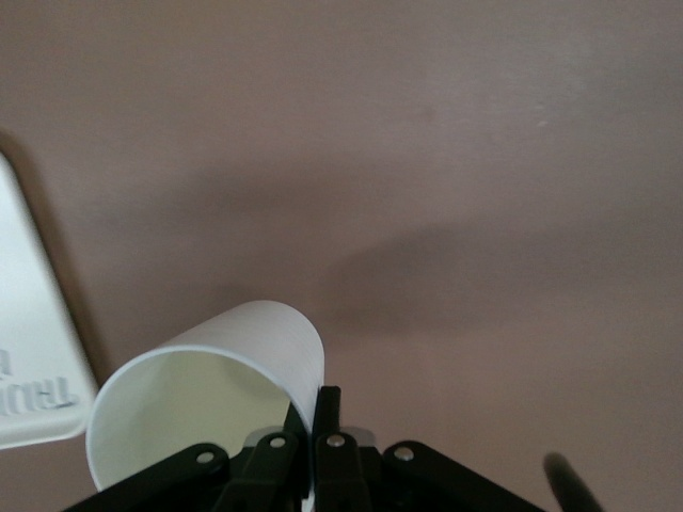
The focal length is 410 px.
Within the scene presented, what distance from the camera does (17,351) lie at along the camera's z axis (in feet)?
0.957

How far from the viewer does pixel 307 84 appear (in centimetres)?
24.5

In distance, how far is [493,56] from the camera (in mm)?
237

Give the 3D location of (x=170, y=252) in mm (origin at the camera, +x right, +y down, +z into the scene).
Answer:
(-116, -4, 274)

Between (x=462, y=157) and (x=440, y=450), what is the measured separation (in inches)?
8.33

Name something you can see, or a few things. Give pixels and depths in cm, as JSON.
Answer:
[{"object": "cup", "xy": [256, 331], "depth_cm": 15.3}]

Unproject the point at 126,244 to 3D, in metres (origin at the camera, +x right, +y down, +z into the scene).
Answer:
(-0.145, -0.009, 0.274)

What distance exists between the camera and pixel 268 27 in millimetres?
238

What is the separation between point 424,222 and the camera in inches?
10.36

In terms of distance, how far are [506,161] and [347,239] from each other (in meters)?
0.109

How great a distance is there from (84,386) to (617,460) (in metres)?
0.394

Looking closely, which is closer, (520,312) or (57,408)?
(520,312)

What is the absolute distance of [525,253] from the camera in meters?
0.266

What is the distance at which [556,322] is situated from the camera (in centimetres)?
27.7

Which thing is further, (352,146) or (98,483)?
(352,146)

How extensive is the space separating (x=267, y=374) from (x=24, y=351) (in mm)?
262

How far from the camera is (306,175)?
0.848ft

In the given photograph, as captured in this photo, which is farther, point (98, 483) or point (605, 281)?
point (605, 281)
